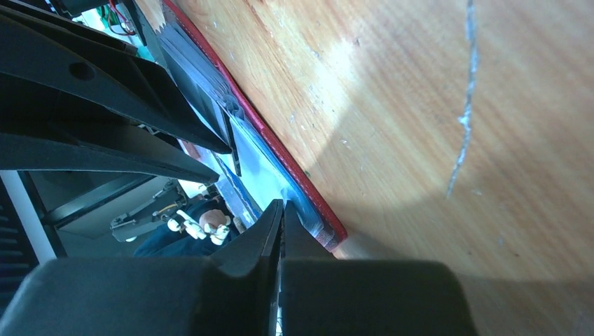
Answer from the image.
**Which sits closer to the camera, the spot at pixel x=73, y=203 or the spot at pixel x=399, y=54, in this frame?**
The spot at pixel x=399, y=54

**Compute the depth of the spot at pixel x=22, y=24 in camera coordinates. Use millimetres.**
Around 117 millimetres

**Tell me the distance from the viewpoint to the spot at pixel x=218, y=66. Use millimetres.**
Around 147 millimetres

